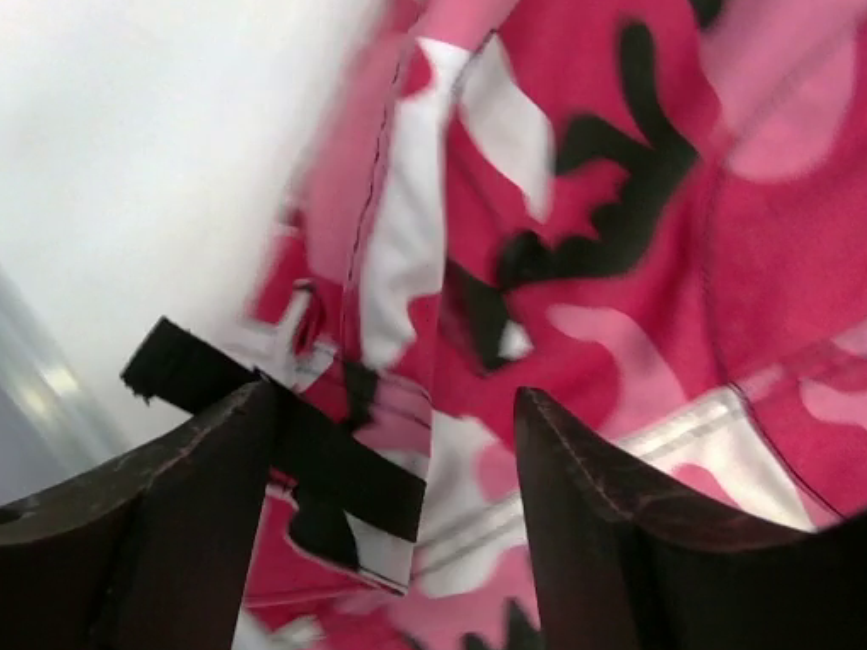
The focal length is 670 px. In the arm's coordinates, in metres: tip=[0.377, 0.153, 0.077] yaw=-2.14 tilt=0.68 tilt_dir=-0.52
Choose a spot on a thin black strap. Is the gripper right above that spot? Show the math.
Thin black strap: pixel (308, 448)
Spot straight below the gripper: (403, 362)
Offset right in the image ≈ -0.018 m
Offset up in the image ≈ -0.010 m
Image right, in the arm's axes = (cos(yaw), sin(yaw)) = (cos(-2.14), sin(-2.14)) = (-0.539, -0.842)
Image up, in the arm's axes = (-sin(yaw), cos(yaw)) = (0.842, -0.539)
Move = offset right · image right + offset up · image up = -0.018 · (-0.539, -0.842) + (-0.010) · (0.842, -0.539) = (0.001, 0.021) m
Target = tip + move = (0.377, 0.153) + (0.001, 0.021) = (0.378, 0.174) m
Distance to move = √(0.001² + 0.021²) = 0.021 m
Lined up (within 0.02 m)? 0.021 ≥ 0.02, so no
